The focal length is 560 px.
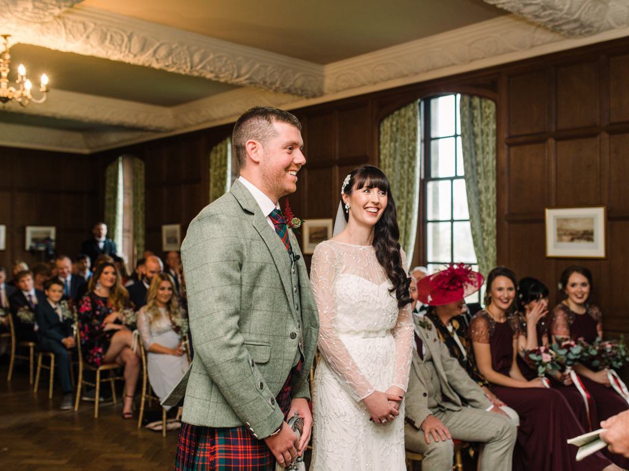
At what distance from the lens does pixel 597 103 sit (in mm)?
5531

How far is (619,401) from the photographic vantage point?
4.36 meters

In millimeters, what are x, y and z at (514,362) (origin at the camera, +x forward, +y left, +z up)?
(4338, -1534, -973)

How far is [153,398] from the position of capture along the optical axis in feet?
17.8

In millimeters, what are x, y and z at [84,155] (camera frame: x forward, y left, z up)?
(12592, 5168, 1791)

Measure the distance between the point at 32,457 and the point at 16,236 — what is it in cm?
818

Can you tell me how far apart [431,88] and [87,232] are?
880cm

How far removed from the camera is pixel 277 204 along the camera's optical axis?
6.39 ft

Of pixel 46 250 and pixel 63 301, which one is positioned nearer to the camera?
pixel 63 301

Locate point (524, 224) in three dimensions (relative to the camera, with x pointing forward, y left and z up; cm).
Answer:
(604, -224, 12)

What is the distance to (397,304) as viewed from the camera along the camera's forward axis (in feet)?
9.28

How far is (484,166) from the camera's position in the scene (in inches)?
253

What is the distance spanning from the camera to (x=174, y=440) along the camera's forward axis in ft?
16.4

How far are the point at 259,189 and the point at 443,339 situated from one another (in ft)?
7.72

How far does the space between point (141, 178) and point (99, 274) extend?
5.41m

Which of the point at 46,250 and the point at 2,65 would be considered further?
the point at 46,250

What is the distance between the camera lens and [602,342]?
14.8 ft

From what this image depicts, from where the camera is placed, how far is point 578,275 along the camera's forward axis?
512 cm

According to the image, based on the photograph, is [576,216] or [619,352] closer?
[619,352]

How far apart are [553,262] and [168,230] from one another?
22.8ft

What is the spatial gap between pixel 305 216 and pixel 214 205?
21.8ft

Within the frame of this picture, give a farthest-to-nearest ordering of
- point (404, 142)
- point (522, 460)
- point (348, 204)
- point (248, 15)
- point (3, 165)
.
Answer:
point (3, 165)
point (404, 142)
point (248, 15)
point (522, 460)
point (348, 204)

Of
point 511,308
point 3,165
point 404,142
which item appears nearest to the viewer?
point 511,308
